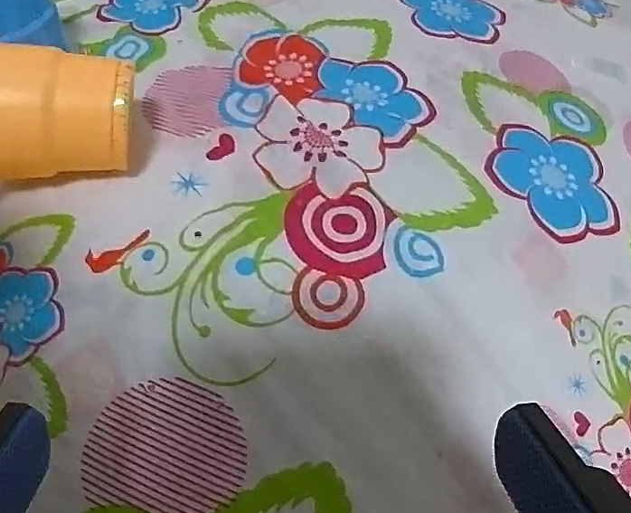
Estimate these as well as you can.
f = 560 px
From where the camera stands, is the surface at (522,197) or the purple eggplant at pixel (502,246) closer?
Not found

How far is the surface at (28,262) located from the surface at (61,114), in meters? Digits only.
0.065

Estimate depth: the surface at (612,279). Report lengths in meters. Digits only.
0.242

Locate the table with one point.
(364,357)

